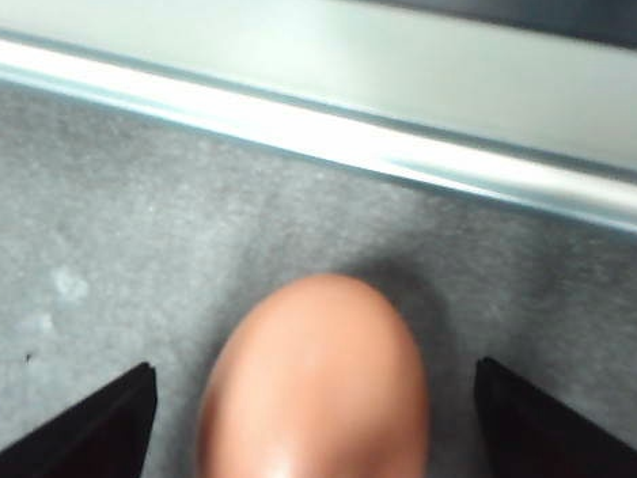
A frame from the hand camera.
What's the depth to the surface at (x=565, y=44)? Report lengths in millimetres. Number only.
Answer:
86
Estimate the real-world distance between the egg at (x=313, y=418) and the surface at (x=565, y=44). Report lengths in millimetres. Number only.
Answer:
71
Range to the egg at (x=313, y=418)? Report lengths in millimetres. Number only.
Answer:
105
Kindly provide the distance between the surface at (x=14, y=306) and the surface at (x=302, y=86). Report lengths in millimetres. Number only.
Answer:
94
